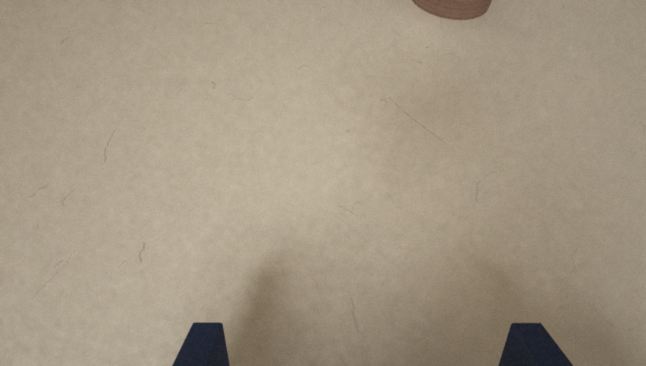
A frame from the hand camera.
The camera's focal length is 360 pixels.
Relative to the end effector, the point at (286,86) falls on the left.
The lateral and vertical move bringing the gripper in line with the point at (480,130) is 6.2 centimeters right and 2.8 centimeters up.
With respect to the fingers, the point at (37,278) is located on the left.
In the tool frame, the up-or-down offset from the tool line to the point at (286,86) is 4.4 centimeters up.
The approach-axis offset between the TCP and the point at (37,278) is 2.8 centimeters.
The remaining forward travel before the fingers are even with the point at (286,86) is 11.5 centimeters.
Counting only the direction the gripper points, the point at (480,130) is ahead of the jaw tips by 9.7 centimeters.
